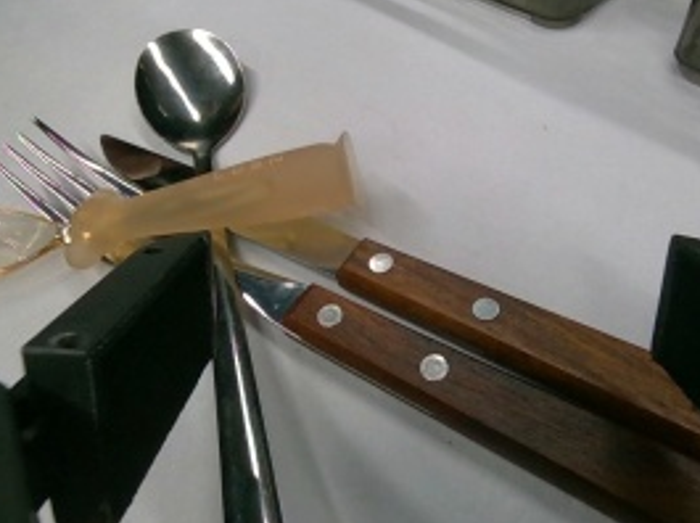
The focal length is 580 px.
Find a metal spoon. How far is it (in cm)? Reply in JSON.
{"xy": [188, 67], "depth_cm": 19.6}
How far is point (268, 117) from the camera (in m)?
0.192
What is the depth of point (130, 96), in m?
0.210
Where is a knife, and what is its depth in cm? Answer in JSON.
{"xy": [659, 489], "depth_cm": 9.9}
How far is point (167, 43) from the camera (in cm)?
19.8
